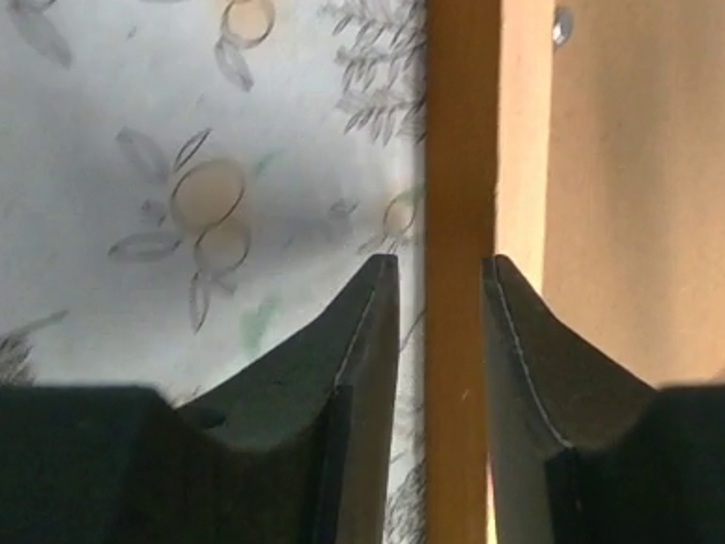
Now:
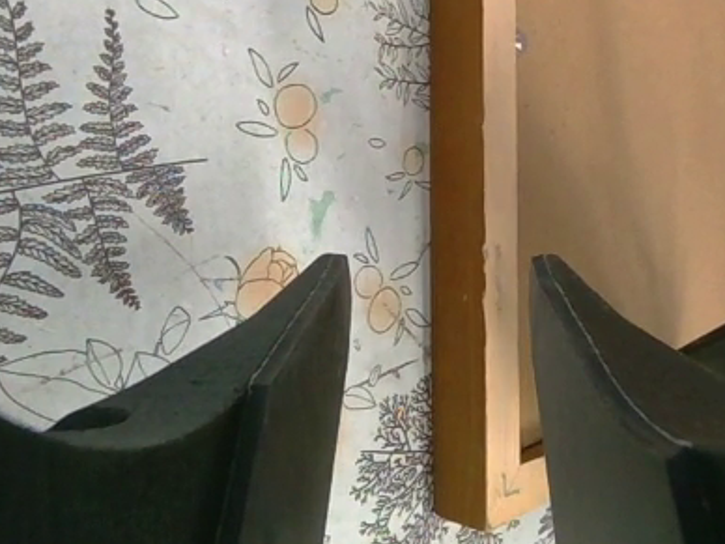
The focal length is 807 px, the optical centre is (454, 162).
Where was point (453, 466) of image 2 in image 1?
out of view
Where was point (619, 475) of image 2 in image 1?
on the gripper
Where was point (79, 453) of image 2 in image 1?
on the gripper
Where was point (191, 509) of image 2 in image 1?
on the gripper
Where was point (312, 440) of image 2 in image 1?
on the gripper
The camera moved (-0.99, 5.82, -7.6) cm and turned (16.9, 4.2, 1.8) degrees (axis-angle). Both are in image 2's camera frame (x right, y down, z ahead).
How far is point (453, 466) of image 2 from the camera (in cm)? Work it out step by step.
In image 1: out of view, so can't triangulate
Depth by eye ≈ 22.7 cm
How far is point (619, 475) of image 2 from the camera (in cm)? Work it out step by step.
In image 1: it moves with the camera, so can't triangulate
Depth by eye ≈ 7.1 cm
